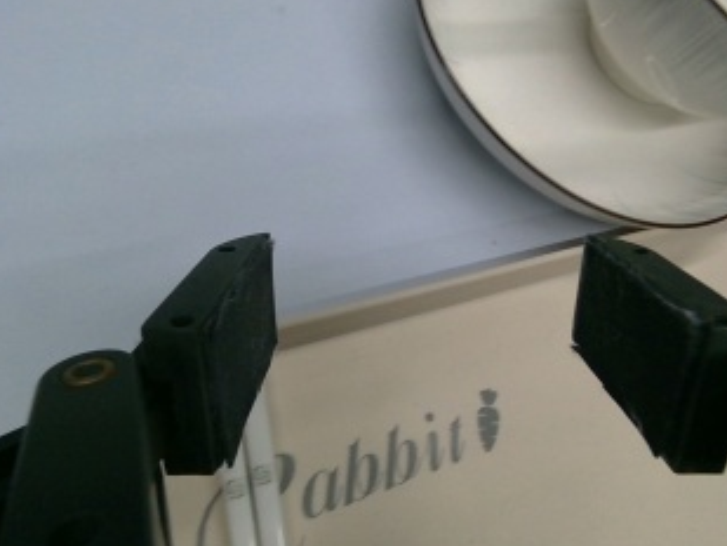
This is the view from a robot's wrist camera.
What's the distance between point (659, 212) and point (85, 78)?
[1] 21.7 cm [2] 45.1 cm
[1]
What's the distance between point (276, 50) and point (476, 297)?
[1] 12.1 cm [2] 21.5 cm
[1]
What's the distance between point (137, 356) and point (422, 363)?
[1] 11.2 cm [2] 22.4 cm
[1]
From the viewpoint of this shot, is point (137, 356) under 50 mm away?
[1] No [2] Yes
[1]
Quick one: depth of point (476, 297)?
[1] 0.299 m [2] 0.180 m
[2]
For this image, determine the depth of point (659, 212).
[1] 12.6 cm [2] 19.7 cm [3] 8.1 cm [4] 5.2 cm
[2]
